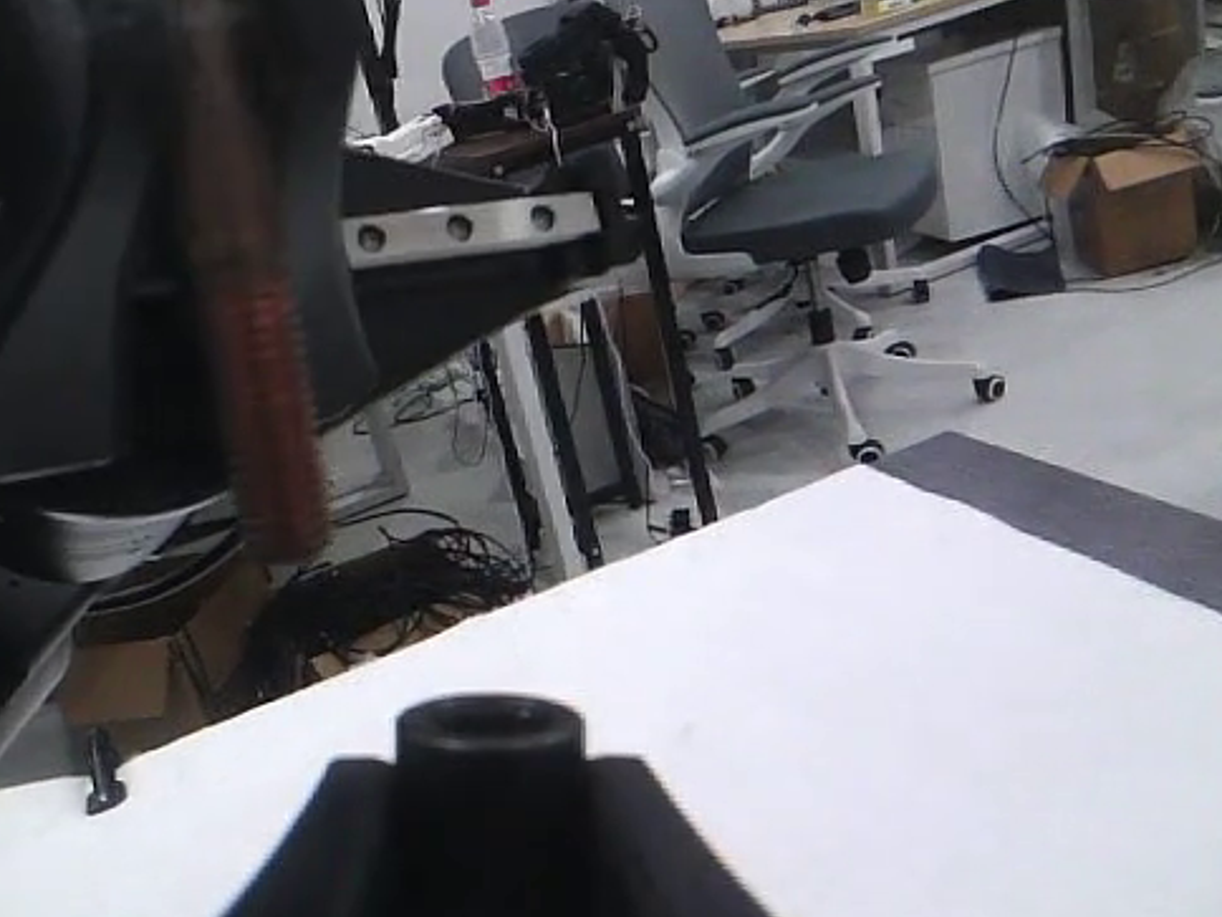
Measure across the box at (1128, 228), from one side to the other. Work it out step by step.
Physical size ≈ 31.5 cm
Edges: (1119, 151), (1133, 271)
Apparent size = √((1133 - 1119)² + (271 - 151)²) = 121 px
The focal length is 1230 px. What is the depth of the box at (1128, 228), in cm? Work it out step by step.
Depth = focal length · physical size / apparent size = 1230 · 31.5 / 121 = 320.2 cm
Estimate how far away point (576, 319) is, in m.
2.59
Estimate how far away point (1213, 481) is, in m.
2.19
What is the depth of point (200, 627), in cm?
214.4
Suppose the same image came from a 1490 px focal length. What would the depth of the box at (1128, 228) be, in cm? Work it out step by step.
Depth = focal length · physical size / apparent size = 1490 · 31.5 / 121 = 387.9 cm
